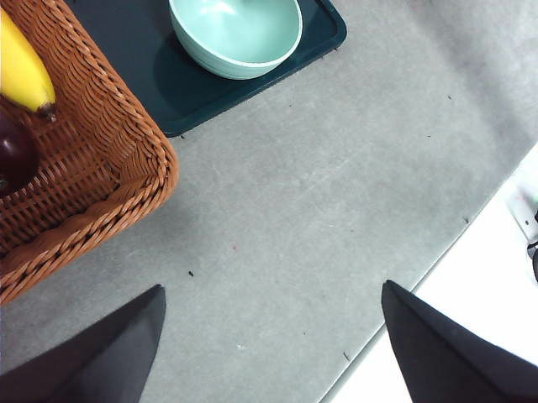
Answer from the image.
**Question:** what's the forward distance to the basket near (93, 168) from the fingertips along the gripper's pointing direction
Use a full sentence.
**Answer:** Ignoring sideways offset, the basket near (93, 168) is ahead of the fingertips along the tool axis by 19 centimeters.

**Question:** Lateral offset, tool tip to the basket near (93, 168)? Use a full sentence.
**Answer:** The off-center distance of the basket near (93, 168) from the gripper centerline is 14 centimeters left.

